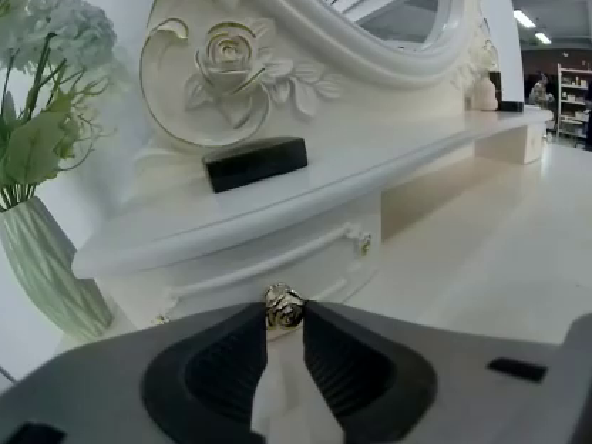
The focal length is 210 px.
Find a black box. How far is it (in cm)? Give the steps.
Location: (255, 165)
Endpoints: (207, 176), (304, 147)
Size in the image = √((304 - 207)² + (176 - 147)²) = 101 px
True size ≈ 6.2 cm
Distance from the camera = focal length × true size / size in the image = 210 × 6.2 / 101 = 12.9 cm
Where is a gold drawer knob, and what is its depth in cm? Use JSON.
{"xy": [282, 308], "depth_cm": 10.1}
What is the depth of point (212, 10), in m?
0.161
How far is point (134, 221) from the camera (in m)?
0.113
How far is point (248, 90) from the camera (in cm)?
18.8
